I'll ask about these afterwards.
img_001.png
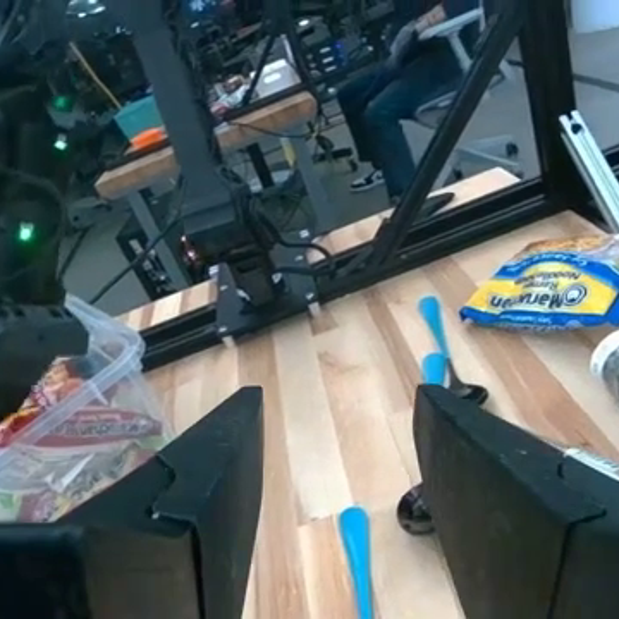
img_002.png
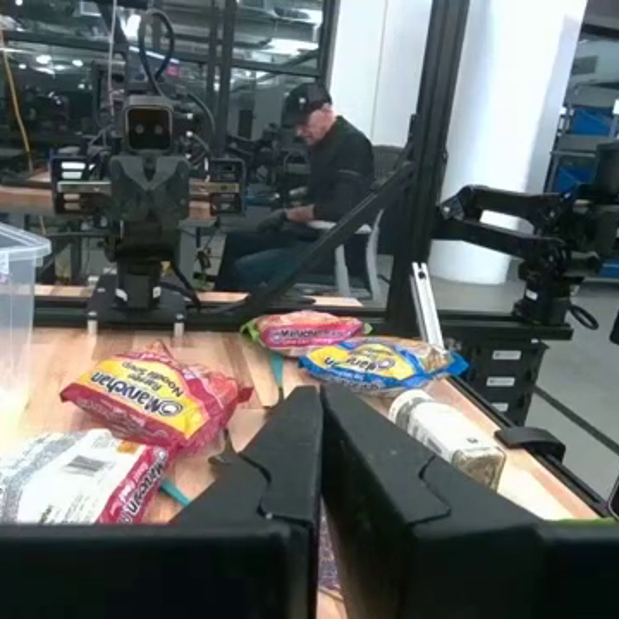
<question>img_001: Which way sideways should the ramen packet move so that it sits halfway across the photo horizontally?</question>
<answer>Left.</answer>
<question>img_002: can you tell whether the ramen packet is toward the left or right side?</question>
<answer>Left.</answer>
